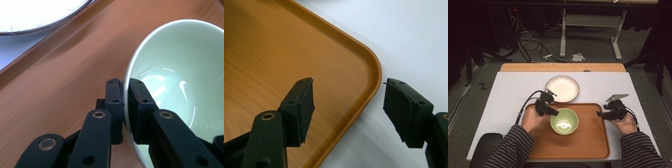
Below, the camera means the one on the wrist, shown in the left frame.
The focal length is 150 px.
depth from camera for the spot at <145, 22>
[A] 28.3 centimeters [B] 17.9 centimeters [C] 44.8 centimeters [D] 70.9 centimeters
[B]
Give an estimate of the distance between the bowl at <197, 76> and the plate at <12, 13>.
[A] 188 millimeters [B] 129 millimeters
[A]
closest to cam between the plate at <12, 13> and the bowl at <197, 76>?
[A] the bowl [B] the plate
[B]
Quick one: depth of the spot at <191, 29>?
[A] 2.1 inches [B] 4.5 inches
[B]
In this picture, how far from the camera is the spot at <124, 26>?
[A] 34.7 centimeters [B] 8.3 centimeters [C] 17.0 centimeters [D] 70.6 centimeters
[C]
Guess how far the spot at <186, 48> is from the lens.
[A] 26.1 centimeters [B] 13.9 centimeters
[B]
